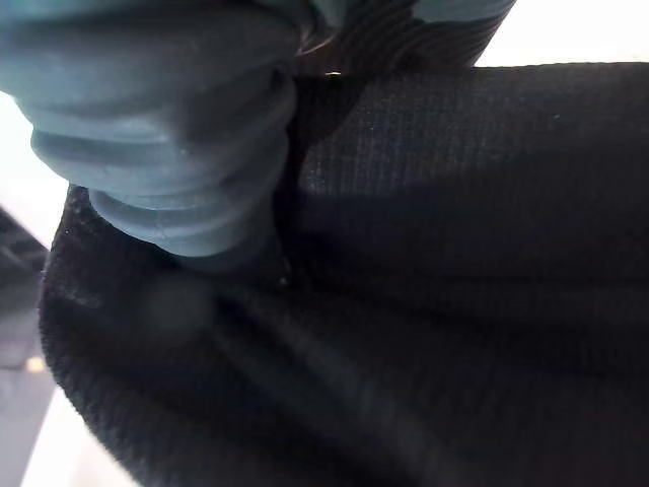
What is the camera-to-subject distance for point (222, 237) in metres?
0.063

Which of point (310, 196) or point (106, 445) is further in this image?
point (310, 196)

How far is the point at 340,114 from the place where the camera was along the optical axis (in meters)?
0.070

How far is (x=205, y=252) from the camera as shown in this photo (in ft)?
0.212

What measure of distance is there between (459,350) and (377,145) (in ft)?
0.148

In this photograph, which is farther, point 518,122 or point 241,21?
point 518,122

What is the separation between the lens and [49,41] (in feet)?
0.107

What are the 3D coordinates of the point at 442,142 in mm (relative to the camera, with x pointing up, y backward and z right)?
(24, -67, 27)

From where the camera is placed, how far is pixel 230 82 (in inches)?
1.77

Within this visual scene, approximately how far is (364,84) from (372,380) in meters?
0.060

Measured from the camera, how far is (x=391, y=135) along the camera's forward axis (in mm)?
69

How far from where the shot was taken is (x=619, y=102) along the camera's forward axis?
62 mm

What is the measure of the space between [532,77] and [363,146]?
0.034 metres

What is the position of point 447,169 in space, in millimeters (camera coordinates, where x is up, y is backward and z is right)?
(19, -68, 28)

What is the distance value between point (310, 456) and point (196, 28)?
0.061 m

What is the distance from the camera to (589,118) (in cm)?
6.3

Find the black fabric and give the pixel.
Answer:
[457,284]
